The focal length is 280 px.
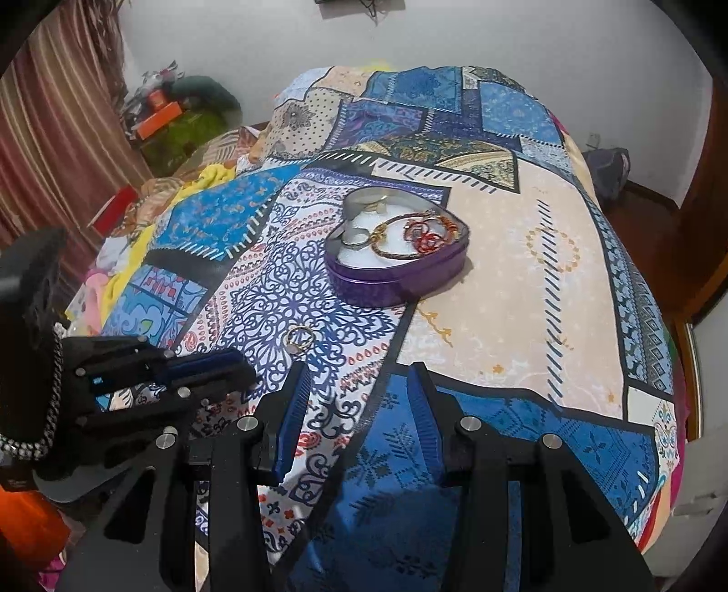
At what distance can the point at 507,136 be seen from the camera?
1.490 ft

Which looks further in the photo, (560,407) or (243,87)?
(243,87)

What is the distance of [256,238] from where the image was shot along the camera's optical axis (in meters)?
0.262

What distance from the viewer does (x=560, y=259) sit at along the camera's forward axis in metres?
0.188

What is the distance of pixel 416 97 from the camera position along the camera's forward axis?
55.9 centimetres

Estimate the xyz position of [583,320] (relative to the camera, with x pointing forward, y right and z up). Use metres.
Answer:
(0.154, 0.166, -0.014)

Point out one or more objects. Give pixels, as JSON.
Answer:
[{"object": "gold bangle", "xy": [405, 242]}]

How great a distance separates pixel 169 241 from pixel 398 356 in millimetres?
313

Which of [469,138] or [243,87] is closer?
[469,138]

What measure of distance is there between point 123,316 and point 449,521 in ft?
1.041

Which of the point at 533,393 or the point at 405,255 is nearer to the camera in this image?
the point at 533,393

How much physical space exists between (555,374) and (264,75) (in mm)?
1806

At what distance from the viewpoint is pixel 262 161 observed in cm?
56.4

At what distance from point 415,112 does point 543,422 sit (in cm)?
62.8

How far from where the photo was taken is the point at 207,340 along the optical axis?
0.198 metres

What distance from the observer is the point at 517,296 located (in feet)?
0.576

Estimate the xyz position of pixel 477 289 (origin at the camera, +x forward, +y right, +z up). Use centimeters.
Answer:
(18.4, 8.6, 0.8)

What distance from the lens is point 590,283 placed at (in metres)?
0.170
